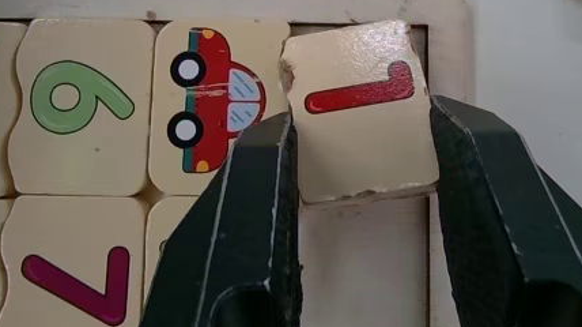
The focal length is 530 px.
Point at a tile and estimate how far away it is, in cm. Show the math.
Position in the image: (80, 136)
Opposite edges: (76, 194), (84, 21)
Apparent span = sqrt((84 - 76)^2 + (194 - 21)^2) = 173 px
Physical span: about 3.6 cm
Depth = focal length * physical span / apparent span = 530 * 3.6 / 173 = 11.0 cm
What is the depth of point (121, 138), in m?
0.11
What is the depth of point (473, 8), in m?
0.11
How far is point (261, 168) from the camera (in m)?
0.07
